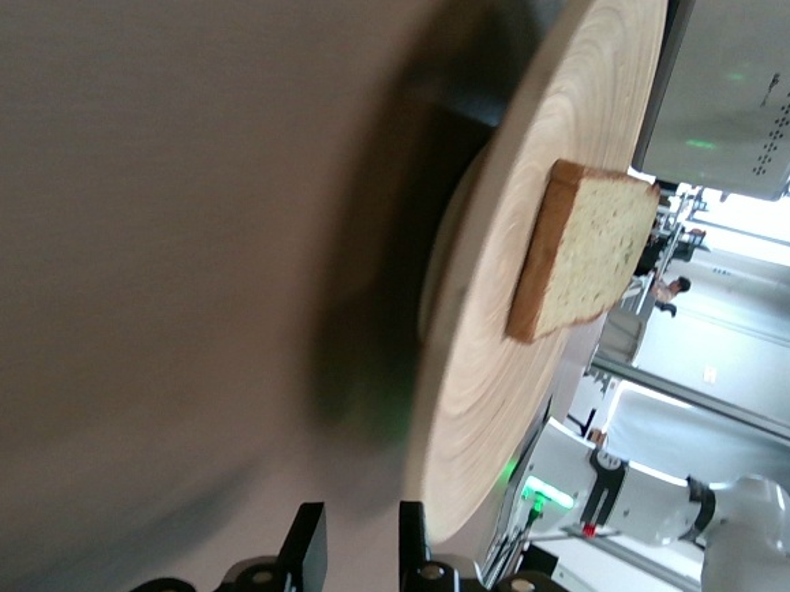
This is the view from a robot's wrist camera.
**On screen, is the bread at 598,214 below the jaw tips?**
no

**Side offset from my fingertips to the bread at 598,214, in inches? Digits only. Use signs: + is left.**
-4.3

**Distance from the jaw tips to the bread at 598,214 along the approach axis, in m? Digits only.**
0.105

